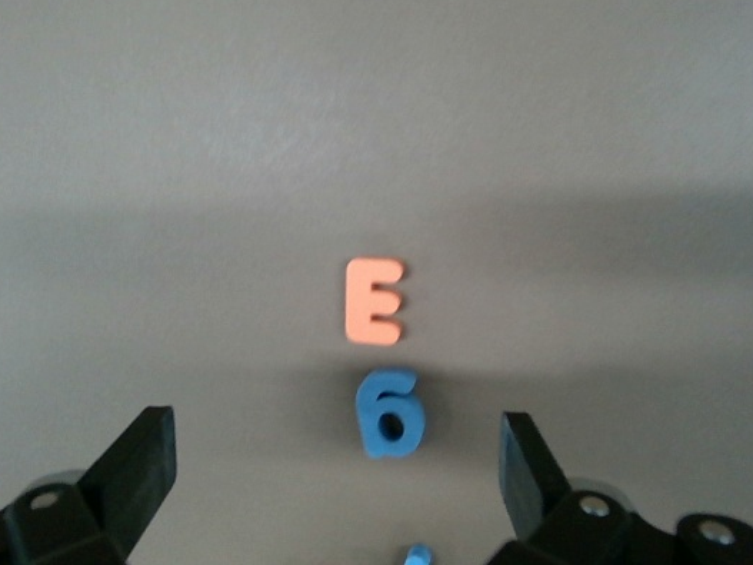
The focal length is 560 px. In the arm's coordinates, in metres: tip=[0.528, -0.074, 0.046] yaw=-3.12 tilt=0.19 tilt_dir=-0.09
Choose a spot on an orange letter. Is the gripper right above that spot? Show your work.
Orange letter: at (370, 303)
Spot straight below the gripper: (369, 383)
Error right in the image ~ 0.001 m
Error up in the image ~ 0.031 m
Image right, in the arm's axes = (cos(yaw), sin(yaw)) = (cos(-3.12), sin(-3.12)) = (-1.000, -0.022)
Image up, in the arm's axes = (-sin(yaw), cos(yaw)) = (0.022, -1.000)
Move = error right * image right + error up * image up = 0.001 * (-1.000, -0.022) + 0.031 * (0.022, -1.000) = (0.000, -0.031) m
Goal = tip + move = (0.528, -0.074) + (0.000, -0.031) = (0.528, -0.105) m
Distance to move = sqrt(0.000**2 + (-0.031)**2) = 0.031 m
Lined up (within 0.02 m)? 0.031 >= 0.02, so no
